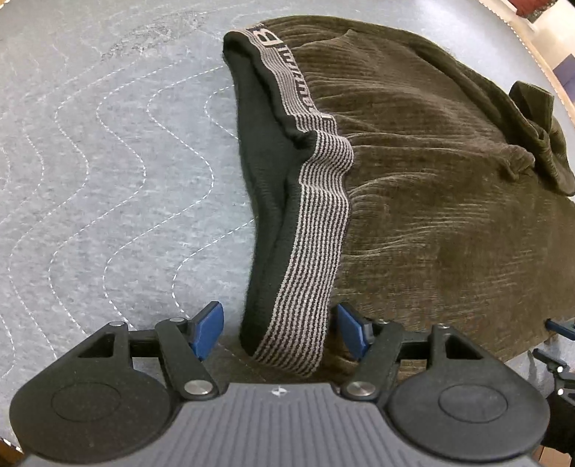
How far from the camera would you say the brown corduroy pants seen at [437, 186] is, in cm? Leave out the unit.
21.4
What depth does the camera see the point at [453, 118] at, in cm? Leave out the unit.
25.8
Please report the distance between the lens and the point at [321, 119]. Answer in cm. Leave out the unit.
20.3
